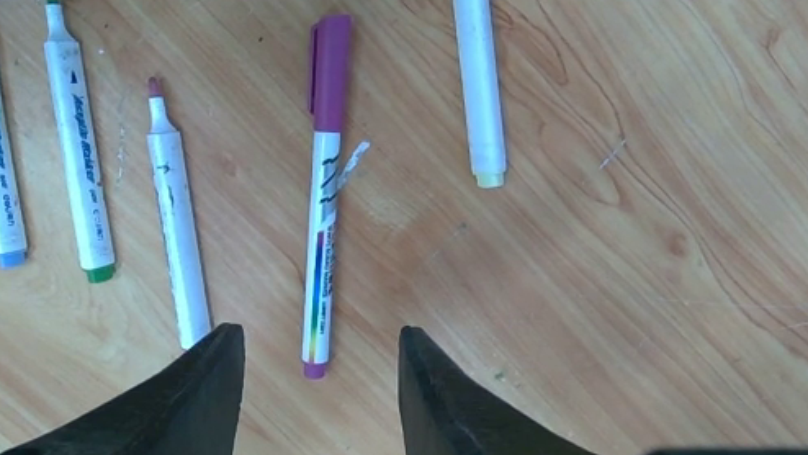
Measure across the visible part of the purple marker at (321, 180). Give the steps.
True size ≈ 14.0 cm
Endpoints: (309, 377), (332, 17)
Size in the image = sqrt((332 - 309)^2 + (377 - 17)^2) = 361 px
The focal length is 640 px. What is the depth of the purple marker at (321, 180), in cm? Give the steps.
Depth = focal length * true size / size in the image = 640 * 14.0 / 361 = 24.8 cm
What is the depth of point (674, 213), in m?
0.253
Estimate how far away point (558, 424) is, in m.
0.275
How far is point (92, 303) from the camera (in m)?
0.266
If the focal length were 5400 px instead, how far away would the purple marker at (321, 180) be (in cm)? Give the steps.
Depth = focal length * true size / size in the image = 5400 * 14.0 / 361 = 209.4 cm
